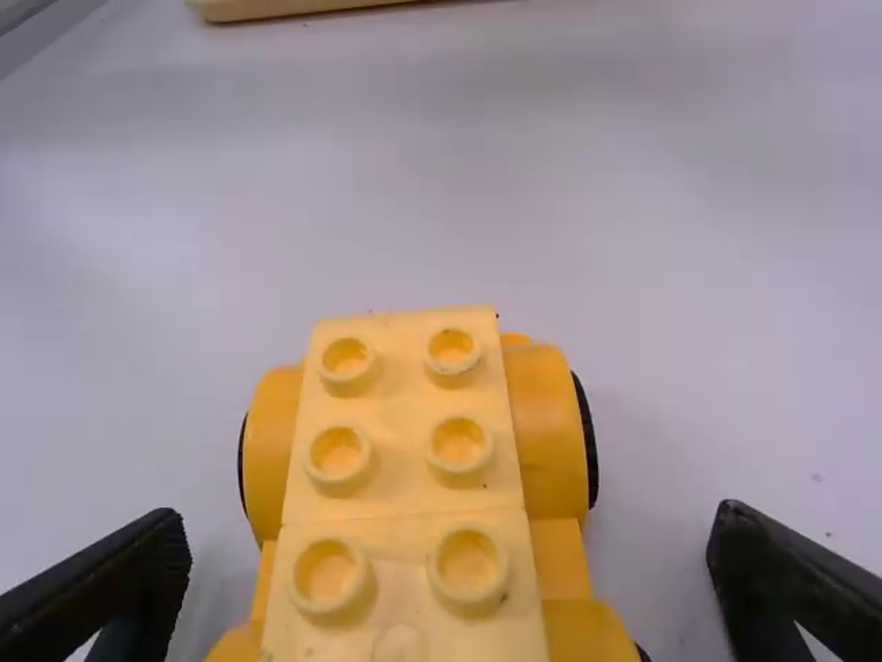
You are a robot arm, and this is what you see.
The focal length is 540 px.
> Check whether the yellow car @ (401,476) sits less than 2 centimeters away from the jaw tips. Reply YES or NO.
NO
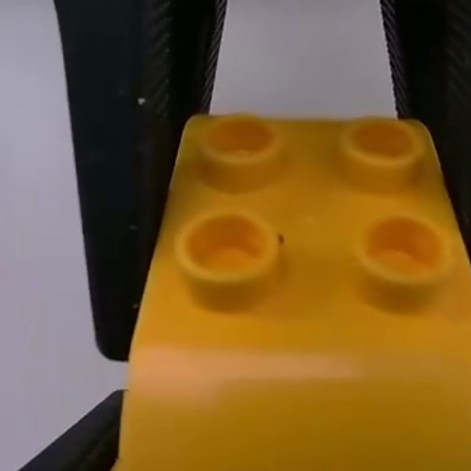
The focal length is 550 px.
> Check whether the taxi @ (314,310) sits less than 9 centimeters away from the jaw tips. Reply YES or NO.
YES
